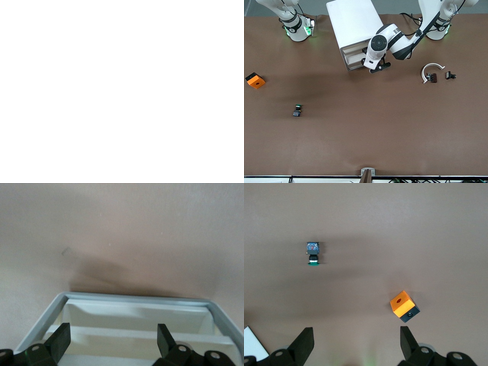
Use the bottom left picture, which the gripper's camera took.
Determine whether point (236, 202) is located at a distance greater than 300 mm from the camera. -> no
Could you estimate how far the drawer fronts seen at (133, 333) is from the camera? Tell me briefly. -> It's about 197 mm away.
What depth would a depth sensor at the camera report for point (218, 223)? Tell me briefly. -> It's about 209 mm away.
